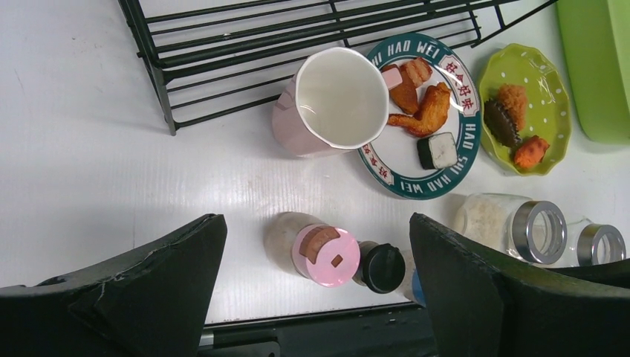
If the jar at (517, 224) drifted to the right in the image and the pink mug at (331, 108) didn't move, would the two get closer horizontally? No.
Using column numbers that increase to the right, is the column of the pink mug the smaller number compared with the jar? Yes.
